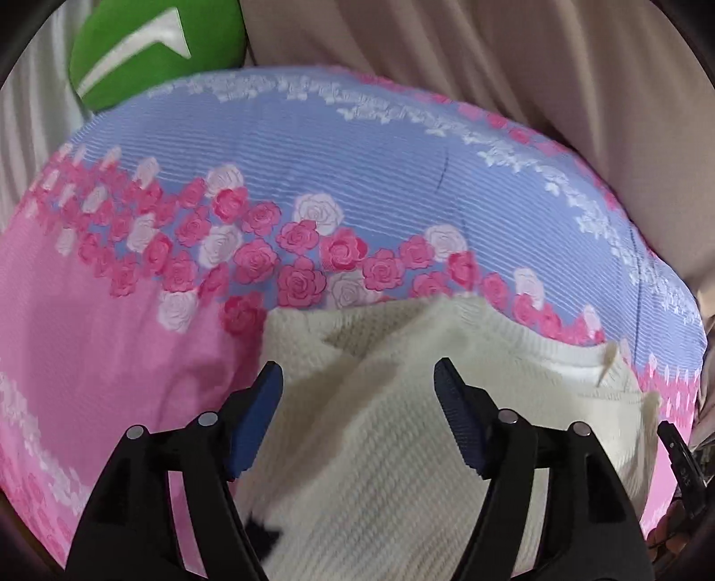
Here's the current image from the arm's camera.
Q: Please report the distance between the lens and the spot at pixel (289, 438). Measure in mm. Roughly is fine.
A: about 123 mm
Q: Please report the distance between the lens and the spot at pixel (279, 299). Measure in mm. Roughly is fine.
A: about 171 mm
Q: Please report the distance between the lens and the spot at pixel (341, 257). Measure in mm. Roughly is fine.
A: about 191 mm
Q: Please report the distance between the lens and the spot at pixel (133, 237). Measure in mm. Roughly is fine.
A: about 168 mm
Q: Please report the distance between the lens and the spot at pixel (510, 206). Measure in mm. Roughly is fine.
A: about 230 mm
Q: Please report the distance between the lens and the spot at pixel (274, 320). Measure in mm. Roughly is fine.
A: about 154 mm
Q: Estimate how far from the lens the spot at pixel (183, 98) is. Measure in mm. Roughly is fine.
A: about 220 mm
